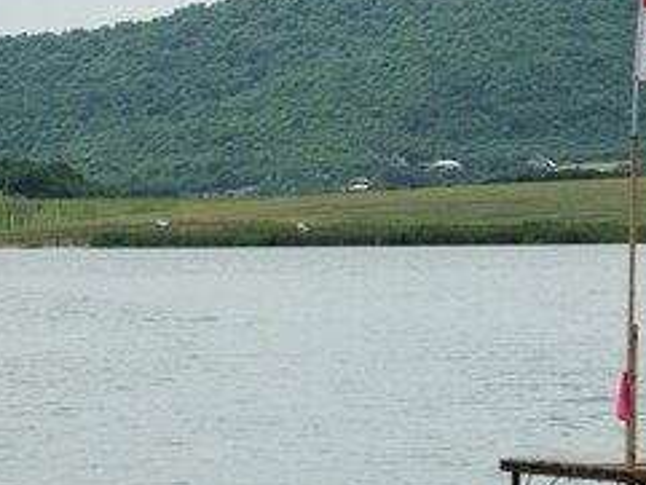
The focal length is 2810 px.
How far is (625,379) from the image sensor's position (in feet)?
99.5

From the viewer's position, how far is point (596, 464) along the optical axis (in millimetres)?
30815

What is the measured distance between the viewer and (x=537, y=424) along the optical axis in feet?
162

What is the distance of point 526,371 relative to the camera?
65.4 metres
